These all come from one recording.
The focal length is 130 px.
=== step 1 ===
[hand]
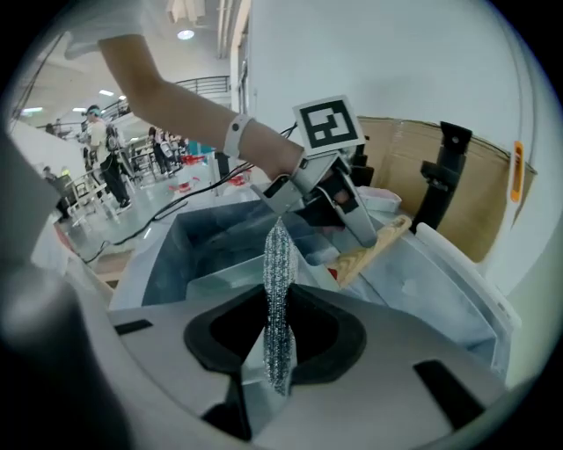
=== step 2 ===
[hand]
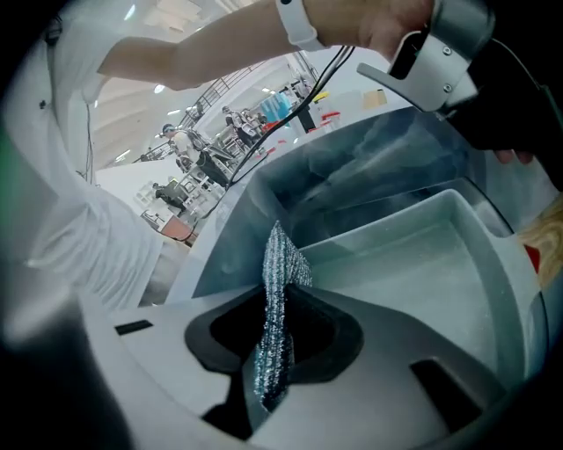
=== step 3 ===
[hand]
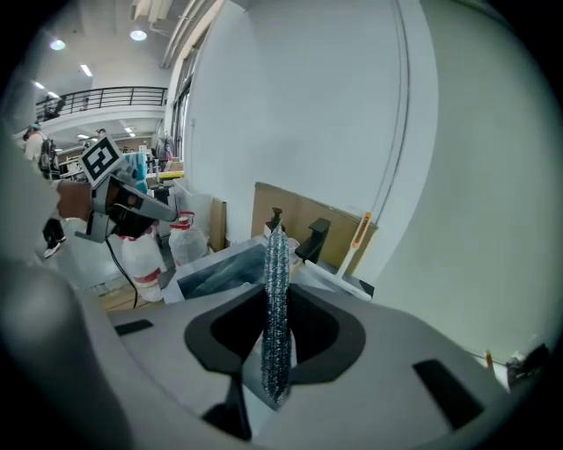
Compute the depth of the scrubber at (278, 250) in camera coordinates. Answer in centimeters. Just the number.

10.6

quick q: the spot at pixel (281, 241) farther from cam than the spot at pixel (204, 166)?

nope

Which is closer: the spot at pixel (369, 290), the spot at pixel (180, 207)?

spot at pixel (369, 290)

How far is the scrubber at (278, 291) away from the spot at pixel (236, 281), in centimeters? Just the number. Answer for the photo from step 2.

3.8

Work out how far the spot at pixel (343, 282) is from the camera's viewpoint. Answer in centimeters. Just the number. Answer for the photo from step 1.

15.2

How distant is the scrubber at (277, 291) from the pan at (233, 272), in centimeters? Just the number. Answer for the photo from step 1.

14.6

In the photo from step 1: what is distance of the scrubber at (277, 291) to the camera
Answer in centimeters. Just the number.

9.3

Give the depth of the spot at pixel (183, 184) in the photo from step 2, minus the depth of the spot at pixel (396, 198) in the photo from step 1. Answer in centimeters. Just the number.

217.8

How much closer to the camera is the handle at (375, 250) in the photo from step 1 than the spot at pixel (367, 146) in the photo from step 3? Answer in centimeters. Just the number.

20.6

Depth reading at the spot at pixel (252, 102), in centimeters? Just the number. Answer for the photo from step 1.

137.0

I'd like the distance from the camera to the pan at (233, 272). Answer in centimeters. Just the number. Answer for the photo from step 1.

21.0

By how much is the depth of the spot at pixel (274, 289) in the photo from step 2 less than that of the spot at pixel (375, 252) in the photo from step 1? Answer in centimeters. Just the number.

6.3

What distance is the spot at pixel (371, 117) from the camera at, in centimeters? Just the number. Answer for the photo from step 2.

10.7

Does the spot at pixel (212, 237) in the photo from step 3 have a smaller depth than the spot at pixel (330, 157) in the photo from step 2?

nope

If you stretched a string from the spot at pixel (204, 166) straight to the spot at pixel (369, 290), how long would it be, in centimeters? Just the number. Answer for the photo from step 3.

155.1

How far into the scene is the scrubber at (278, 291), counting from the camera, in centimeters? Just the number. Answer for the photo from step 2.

9.4

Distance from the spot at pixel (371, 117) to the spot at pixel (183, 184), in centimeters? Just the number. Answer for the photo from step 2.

323.3

